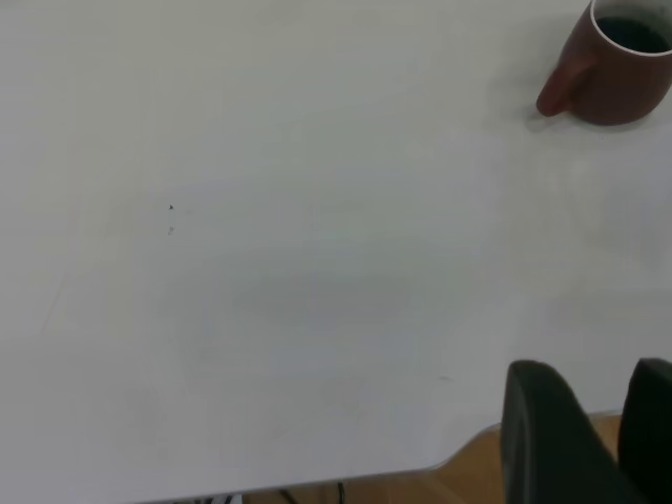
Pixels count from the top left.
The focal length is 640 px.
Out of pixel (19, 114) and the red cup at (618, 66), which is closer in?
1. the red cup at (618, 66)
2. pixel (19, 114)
1
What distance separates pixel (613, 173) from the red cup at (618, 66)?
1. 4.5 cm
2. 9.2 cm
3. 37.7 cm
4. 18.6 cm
2
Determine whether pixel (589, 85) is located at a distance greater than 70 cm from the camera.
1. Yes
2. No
2
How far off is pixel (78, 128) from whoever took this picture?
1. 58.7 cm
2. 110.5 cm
1
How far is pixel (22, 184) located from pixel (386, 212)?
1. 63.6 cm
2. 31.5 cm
2
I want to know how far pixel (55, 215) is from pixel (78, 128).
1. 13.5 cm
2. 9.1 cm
2
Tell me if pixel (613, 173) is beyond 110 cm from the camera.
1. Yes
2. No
2
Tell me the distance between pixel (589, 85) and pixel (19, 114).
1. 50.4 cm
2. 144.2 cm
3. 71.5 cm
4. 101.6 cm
1
